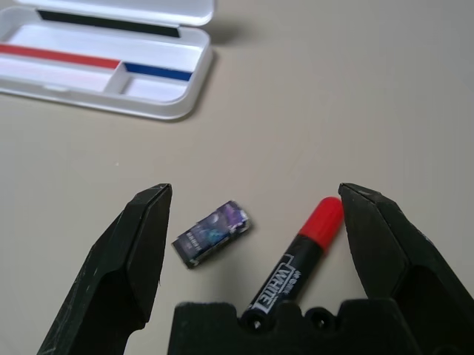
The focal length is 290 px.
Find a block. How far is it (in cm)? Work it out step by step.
Pixel: (212, 233)
Opposite edges: (179, 256), (244, 211)
Apparent span = √((244 − 179)² + (256 − 211)²) = 79 px
Real span ≈ 4.2 cm
Distance from the camera = focal length × real span / apparent span = 290 × 4.2 / 79 = 15.4 cm
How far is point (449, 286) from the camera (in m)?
0.067
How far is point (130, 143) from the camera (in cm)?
20.4
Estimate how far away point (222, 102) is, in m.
0.220
